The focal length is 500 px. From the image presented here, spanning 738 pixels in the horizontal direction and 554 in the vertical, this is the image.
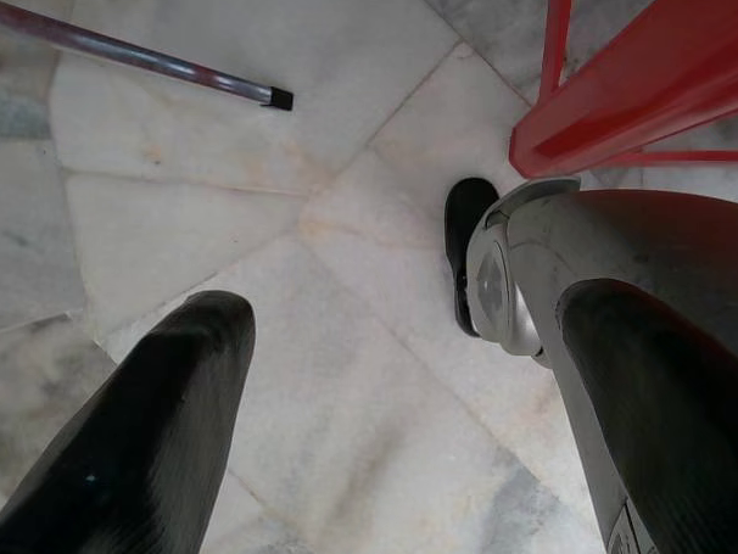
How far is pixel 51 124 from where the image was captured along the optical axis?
2.050 feet

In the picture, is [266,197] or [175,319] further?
[266,197]

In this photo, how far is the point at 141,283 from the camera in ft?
2.118

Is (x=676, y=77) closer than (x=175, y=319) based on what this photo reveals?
No

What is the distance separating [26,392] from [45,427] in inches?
2.19

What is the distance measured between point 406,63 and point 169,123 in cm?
29.5

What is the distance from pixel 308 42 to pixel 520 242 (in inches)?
17.30

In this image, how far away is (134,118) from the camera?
614mm

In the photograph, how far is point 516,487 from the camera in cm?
64.3

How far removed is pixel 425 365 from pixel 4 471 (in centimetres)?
61.8

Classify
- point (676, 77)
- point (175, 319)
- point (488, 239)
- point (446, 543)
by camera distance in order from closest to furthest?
point (175, 319)
point (676, 77)
point (488, 239)
point (446, 543)

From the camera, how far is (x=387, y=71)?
1.941 feet

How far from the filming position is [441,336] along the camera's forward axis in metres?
0.629

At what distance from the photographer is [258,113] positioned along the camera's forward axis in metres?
0.610

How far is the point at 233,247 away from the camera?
25.07 inches

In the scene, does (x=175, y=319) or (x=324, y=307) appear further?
(x=324, y=307)

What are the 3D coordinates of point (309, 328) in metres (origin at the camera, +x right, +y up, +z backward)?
(-0.076, -0.066, -0.644)

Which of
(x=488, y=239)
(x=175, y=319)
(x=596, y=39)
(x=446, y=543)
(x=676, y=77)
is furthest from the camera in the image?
(x=446, y=543)

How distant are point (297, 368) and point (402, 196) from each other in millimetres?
259

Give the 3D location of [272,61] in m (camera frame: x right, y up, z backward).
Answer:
(-0.116, 0.259, -0.601)

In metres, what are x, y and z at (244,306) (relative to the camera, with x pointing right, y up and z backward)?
(-0.024, -0.006, -0.098)

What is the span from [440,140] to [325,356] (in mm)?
306

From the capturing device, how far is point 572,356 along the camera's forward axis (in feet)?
0.325
